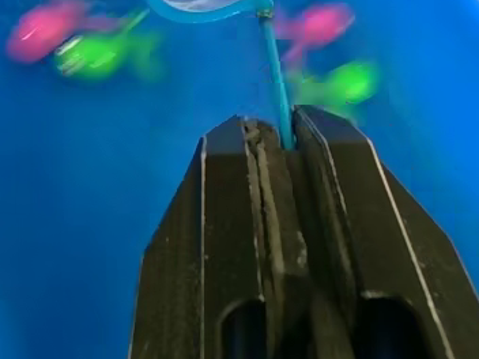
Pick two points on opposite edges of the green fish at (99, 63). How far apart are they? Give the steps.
Real size ≈ 3.9 cm
Edges: (67, 75), (159, 42)
Size in the image = √((159 - 67)² + (75 - 42)²) = 98 px
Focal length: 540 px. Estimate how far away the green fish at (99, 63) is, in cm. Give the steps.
Distance = focal length · real size / size in the image = 540 · 3.9 / 98 = 21.5 cm
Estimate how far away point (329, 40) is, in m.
0.242
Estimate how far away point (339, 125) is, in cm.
8.0
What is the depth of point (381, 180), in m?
0.069
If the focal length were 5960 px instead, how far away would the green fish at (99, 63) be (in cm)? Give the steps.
Distance = focal length · real size / size in the image = 5960 · 3.9 / 98 = 237.2 cm
